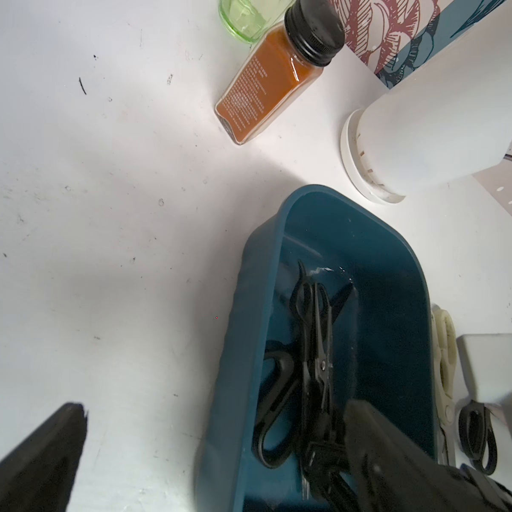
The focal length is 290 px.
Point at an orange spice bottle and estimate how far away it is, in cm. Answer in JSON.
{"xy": [288, 59], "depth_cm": 19.8}
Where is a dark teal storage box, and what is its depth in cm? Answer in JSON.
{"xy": [322, 230], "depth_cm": 25.5}
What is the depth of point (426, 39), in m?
0.434
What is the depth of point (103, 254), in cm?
19.3
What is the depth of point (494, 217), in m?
0.535
